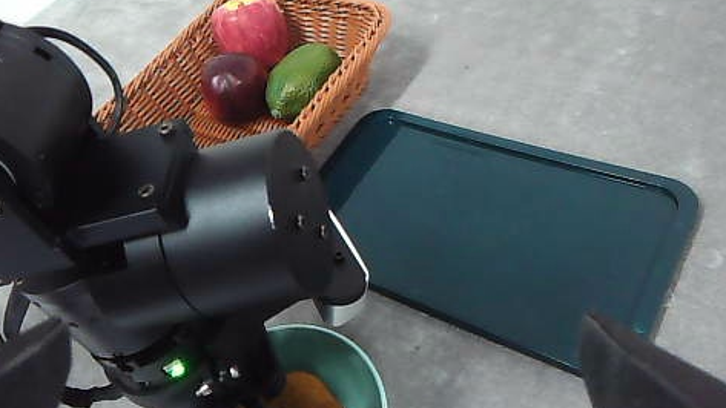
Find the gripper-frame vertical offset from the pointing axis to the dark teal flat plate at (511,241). down 14.9 centimetres
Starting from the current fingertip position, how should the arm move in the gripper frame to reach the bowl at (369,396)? right 2.5 centimetres; down 18.7 centimetres; forward 21.2 centimetres
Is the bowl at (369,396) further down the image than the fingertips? yes
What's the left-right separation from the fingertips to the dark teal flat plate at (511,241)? right 13.1 centimetres
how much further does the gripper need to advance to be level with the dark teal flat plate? about 32.8 centimetres
